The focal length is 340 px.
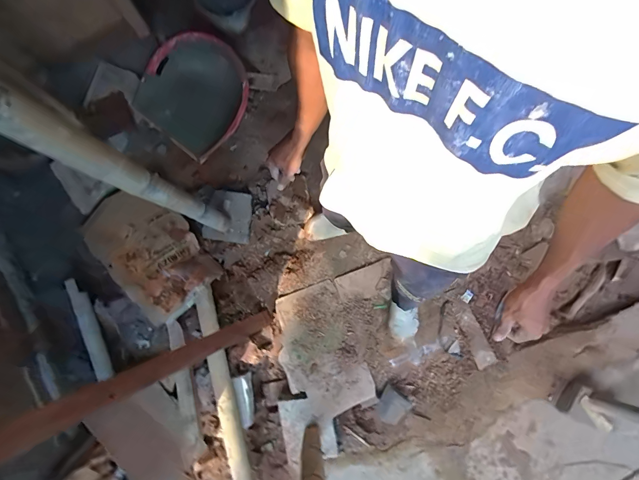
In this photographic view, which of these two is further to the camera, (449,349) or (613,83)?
(449,349)

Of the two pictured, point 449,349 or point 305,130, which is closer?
point 305,130

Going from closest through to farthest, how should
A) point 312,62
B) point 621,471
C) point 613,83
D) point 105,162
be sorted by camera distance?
point 613,83, point 312,62, point 105,162, point 621,471

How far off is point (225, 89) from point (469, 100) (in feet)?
4.37

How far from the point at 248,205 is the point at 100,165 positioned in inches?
30.25

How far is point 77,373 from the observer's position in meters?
1.26

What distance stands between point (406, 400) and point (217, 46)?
155.2 cm

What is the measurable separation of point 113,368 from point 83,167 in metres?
0.97

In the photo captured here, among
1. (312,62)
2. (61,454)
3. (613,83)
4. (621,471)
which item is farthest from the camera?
(621,471)

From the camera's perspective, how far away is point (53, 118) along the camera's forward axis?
1.543ft

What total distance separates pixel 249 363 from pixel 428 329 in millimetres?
737

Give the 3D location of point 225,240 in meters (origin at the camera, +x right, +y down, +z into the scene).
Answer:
(-0.368, 0.001, 1.334)

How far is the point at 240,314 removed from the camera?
1.38 metres

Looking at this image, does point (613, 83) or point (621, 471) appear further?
point (621, 471)

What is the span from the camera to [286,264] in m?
1.37

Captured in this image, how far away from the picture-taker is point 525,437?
1342 mm

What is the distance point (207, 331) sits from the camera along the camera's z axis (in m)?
1.32

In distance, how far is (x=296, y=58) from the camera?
0.50 m

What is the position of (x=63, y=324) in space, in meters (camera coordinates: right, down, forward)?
(-0.968, 0.318, 1.293)

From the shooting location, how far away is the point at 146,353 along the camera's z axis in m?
1.31

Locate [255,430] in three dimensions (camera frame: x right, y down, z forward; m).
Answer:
(-0.262, 0.772, 1.393)

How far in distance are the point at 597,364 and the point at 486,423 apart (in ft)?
1.68

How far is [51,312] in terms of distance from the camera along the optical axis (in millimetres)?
1276
